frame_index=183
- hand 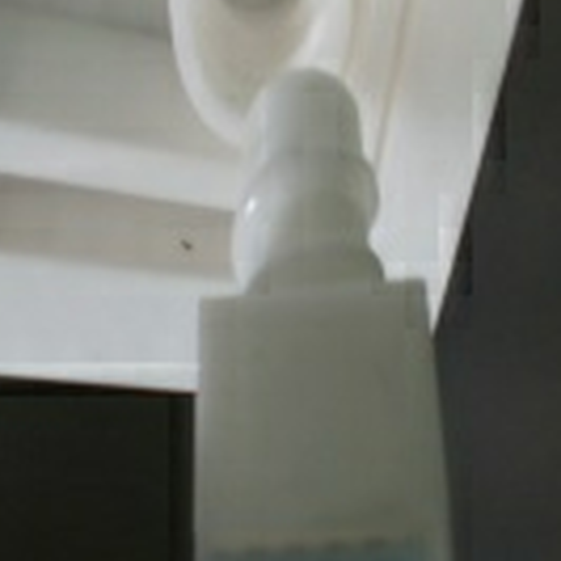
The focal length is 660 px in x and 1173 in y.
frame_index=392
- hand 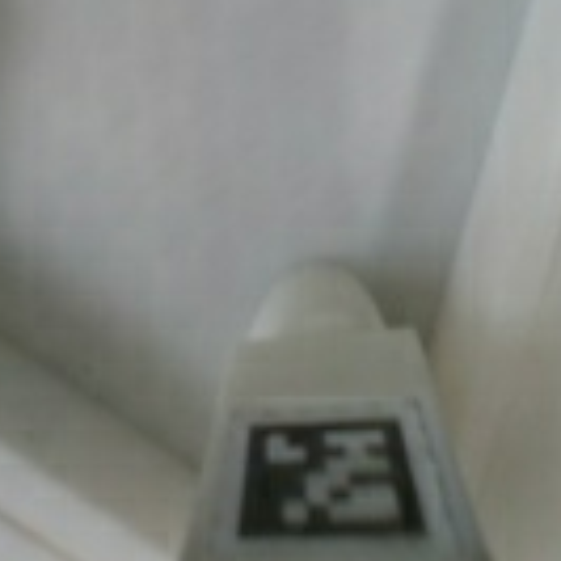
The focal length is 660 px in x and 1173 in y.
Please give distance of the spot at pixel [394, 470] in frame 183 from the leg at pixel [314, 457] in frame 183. 0.9 cm
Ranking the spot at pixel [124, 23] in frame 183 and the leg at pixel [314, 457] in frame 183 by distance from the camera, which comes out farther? The spot at pixel [124, 23] in frame 183 is the more distant one.
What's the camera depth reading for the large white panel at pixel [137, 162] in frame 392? Somewhere near 13.5 cm.
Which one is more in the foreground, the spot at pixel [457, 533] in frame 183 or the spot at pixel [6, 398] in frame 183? The closer one is the spot at pixel [6, 398] in frame 183.
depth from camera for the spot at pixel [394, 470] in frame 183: About 7.6 cm from the camera.
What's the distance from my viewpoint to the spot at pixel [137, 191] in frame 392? It's 13.6 cm away.
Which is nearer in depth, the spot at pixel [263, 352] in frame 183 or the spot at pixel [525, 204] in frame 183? The spot at pixel [263, 352] in frame 183 is closer to the camera.
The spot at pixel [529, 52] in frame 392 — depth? The spot at pixel [529, 52] in frame 392 sits about 12.7 cm away.
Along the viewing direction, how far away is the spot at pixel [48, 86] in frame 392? Looks like 13.2 cm.
